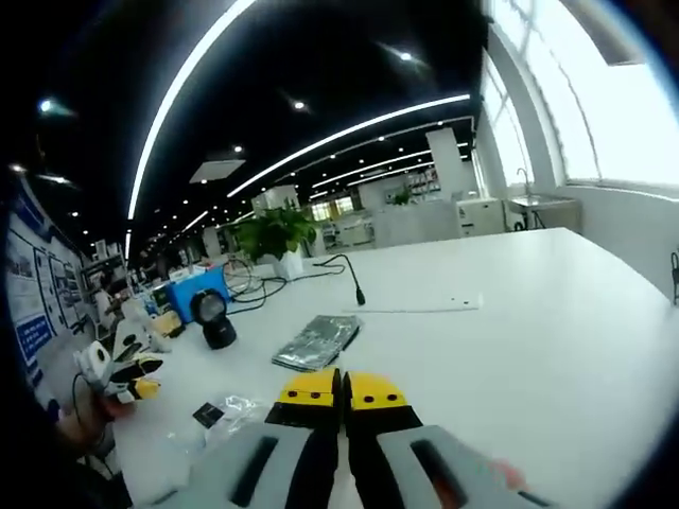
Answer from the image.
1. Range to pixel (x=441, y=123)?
About 4.02 metres from the camera.
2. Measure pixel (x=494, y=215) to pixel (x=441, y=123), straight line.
Approximately 3.12 metres.
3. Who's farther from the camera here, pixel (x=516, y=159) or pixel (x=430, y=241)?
Pixel (x=516, y=159) is farther.
